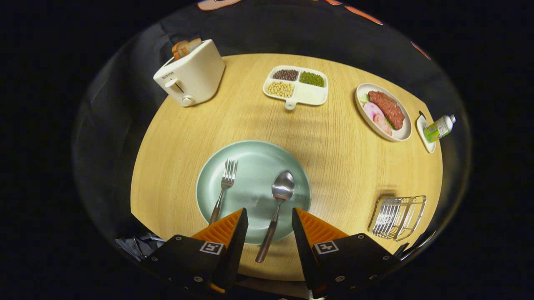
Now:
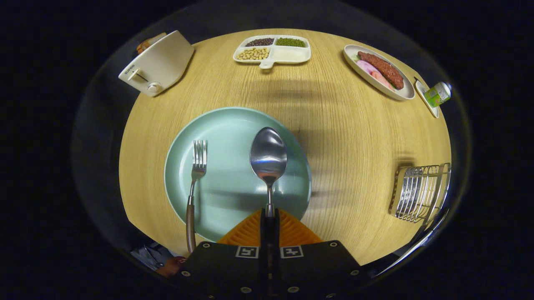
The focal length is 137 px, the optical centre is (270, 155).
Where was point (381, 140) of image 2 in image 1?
[368, 175]
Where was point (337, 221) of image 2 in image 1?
hidden
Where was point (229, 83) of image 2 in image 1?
[258, 115]
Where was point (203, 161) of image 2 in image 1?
[232, 177]
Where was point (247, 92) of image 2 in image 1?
[272, 126]
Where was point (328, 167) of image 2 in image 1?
[323, 192]
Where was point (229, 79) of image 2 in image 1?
[258, 111]
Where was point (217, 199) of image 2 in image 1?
[238, 206]
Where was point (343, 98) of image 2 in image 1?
[345, 140]
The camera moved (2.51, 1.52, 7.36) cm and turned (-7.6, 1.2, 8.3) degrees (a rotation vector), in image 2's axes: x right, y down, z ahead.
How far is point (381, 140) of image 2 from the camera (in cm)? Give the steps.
Same point in image 1: (368, 175)
Lens distortion: too large to triangulate
Estimated depth ≈ 17.5 cm
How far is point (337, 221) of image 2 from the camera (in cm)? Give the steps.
Same point in image 1: hidden, so can't triangulate
Estimated depth ≈ 16.7 cm
